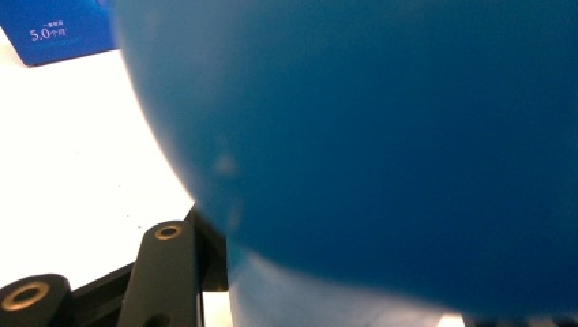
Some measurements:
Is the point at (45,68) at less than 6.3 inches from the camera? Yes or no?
no
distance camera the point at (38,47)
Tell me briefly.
Approximately 12.6 inches.
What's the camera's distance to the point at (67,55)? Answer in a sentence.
It's about 13.3 inches away.
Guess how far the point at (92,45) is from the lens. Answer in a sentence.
I'd estimate 13.7 inches.
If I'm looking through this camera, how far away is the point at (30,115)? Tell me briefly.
Estimated at 10.4 inches.
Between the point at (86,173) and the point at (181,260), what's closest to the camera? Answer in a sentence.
That's the point at (181,260).
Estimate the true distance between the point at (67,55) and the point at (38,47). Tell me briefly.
About 1.0 inches apart.
